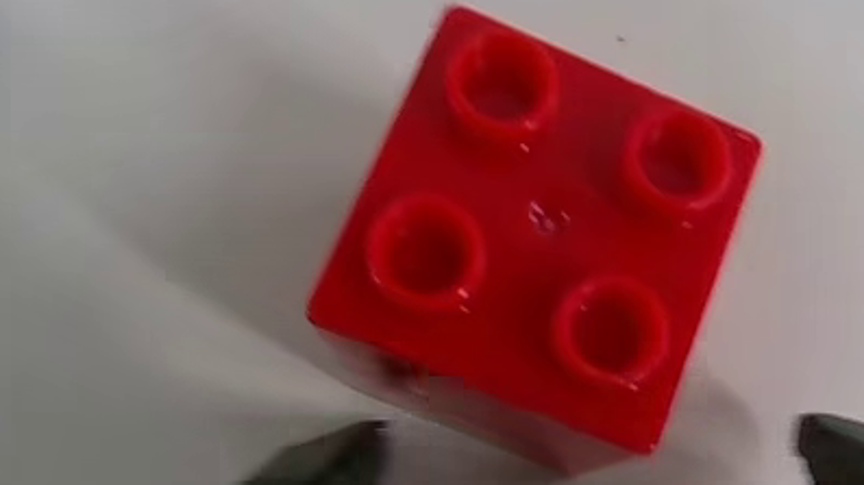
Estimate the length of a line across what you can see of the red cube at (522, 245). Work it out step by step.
Real size: about 3.5 cm
Endpoints: (368, 178), (697, 322)
Apparent size = sqrt((697 - 368)^2 + (322 - 178)^2) = 359 px
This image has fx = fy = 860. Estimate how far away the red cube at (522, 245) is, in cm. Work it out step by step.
Depth = focal length * real size / apparent size = 860 * 3.5 / 359 = 8.4 cm
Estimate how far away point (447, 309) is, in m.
0.080
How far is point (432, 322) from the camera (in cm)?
8.2
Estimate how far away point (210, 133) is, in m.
0.111
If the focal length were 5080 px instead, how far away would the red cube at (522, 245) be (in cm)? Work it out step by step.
Depth = focal length * real size / apparent size = 5080 * 3.5 / 359 = 49.5 cm
